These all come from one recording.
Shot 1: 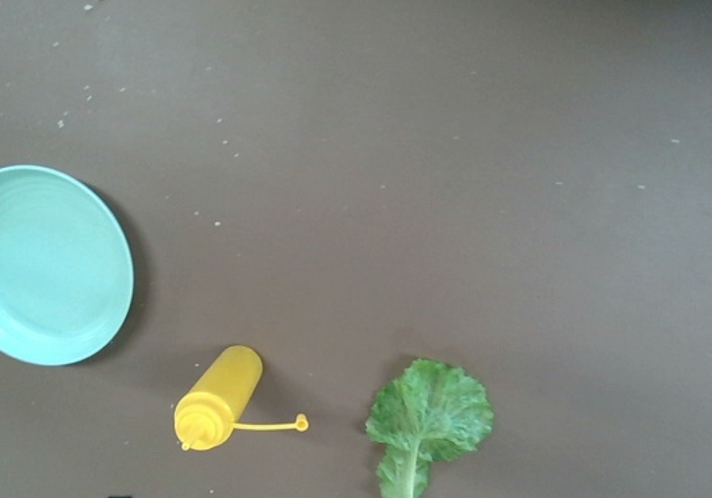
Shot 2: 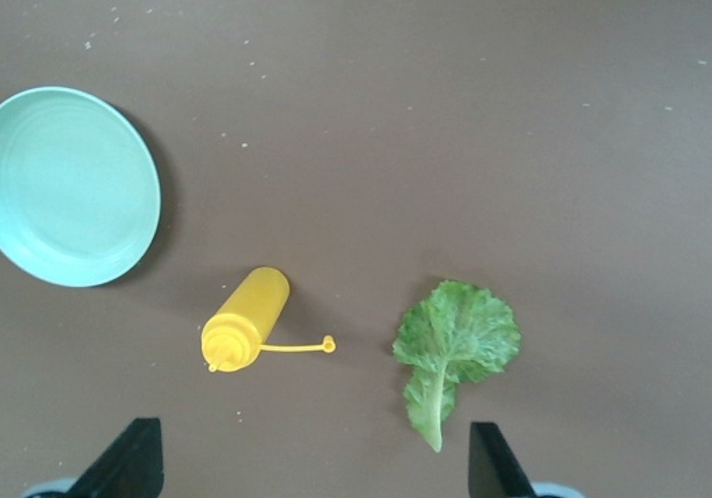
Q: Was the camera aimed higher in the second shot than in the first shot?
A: no
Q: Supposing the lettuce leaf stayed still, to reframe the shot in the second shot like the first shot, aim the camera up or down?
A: up
